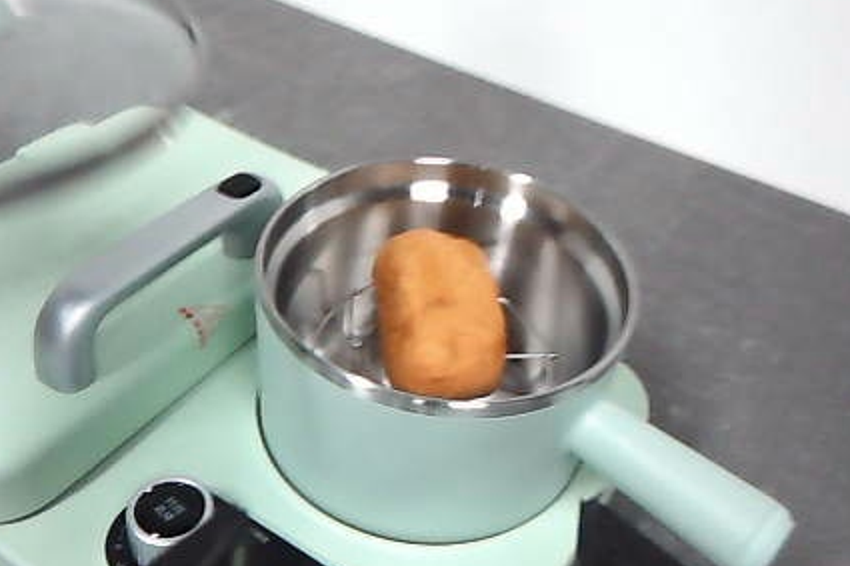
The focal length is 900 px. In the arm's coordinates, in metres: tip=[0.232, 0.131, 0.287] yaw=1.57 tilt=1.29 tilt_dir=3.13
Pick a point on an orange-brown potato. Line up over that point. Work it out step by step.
Orange-brown potato: at (439, 313)
Where the gripper would land: below the image
Error right in the image ≈ 0.016 m
Error up in the image ≈ 0.205 m
Image right, in the arm's axes = (cos(yaw), sin(yaw)) = (cos(1.57), sin(1.57)) = (0.001, 1.000)
Image up, in the arm's axes = (-sin(yaw), cos(yaw)) = (-1.000, 0.001)
Move = error right · image right + error up · image up = 0.016 · (0.001, 1.000) + 0.205 · (-1.000, 0.001) = (-0.205, 0.016) m
New position = tip + move = (0.232, 0.131) + (-0.205, 0.016) = (0.027, 0.147) m
Distance to move = √((-0.205)² + 0.016²) = 0.206 m
Lined up to begin with (within 0.02 m)? 0.206 ≥ 0.02, so no
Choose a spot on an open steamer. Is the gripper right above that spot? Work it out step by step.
Open steamer: at (415, 441)
Where the gripper would land: below the image
Error right in the image ≈ 0.008 m
Error up in the image ≈ 0.157 m
Image right, in the arm's axes = (cos(yaw), sin(yaw)) = (cos(1.57), sin(1.57)) = (0.001, 1.000)
Image up, in the arm's axes = (-sin(yaw), cos(yaw)) = (-1.000, 0.001)
Move = error right · image right + error up · image up = 0.008 · (0.001, 1.000) + 0.157 · (-1.000, 0.001) = (-0.157, 0.008) m
New position = tip + move = (0.232, 0.131) + (-0.157, 0.008) = (0.075, 0.139) m
Distance to move = √((-0.157)² + 0.008²) = 0.157 m
Lined up (within 0.02 m)? 0.157 ≥ 0.02, so no
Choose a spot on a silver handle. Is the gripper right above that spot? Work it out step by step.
Silver handle: at (135, 285)
Where the gripper would land: below the image
Error right in the image ≈ -0.107 m
Error up in the image ≈ 0.219 m
Image right, in the arm's axes = (cos(yaw), sin(yaw)) = (cos(1.57), sin(1.57)) = (0.001, 1.000)
Image up, in the arm's axes = (-sin(yaw), cos(yaw)) = (-1.000, 0.001)
Move = error right · image right + error up · image up = -0.107 · (0.001, 1.000) + 0.219 · (-1.000, 0.001) = (-0.219, -0.107) m
New position = tip + move = (0.232, 0.131) + (-0.219, -0.107) = (0.013, 0.024) m
Distance to move = √((-0.219)² + (-0.107)²) = 0.244 m
Lined up (within 0.02 m)? 0.244 ≥ 0.02, so no
